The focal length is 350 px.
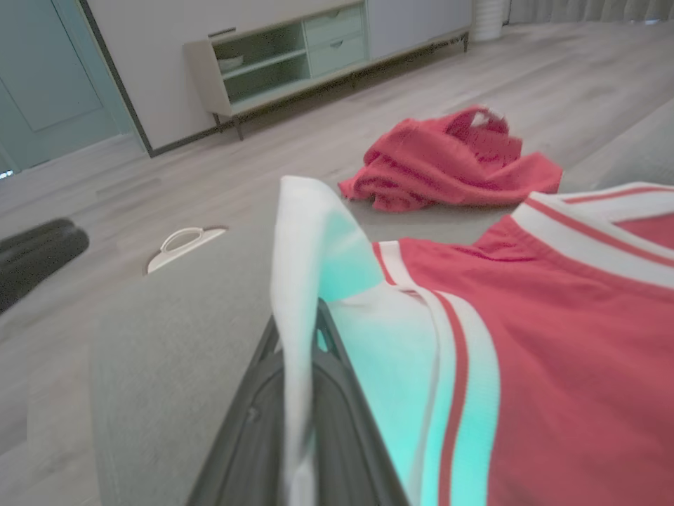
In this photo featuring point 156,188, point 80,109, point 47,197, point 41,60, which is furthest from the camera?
point 80,109

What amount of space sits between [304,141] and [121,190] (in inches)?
38.26

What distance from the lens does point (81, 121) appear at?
257.4cm

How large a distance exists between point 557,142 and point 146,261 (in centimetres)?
147.1

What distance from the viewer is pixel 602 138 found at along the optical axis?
1281 mm

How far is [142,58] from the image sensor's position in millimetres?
1821

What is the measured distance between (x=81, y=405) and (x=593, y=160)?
5.102ft

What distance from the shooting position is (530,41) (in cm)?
274.9

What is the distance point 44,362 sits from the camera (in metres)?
0.773

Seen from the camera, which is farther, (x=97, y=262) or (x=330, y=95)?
(x=330, y=95)

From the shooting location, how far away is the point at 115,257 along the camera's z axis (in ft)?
3.774

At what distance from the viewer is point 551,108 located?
158.9cm

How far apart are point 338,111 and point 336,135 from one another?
403 millimetres

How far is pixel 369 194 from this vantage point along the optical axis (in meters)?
0.364

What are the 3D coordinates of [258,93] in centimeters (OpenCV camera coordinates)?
(-46.3, -92.3, 204.1)

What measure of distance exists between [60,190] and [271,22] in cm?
154.1

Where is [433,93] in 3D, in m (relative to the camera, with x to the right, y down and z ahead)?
(0.527, -0.879, 2.054)

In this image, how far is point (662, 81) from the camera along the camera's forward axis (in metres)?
1.667

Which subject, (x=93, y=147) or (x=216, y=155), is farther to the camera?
(x=93, y=147)

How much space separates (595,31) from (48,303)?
3.689 metres

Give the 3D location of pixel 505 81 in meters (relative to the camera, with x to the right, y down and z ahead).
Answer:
(0.894, -0.918, 2.017)

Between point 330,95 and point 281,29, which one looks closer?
point 281,29

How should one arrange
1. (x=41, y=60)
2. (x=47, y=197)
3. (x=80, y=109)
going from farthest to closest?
(x=80, y=109) > (x=41, y=60) > (x=47, y=197)
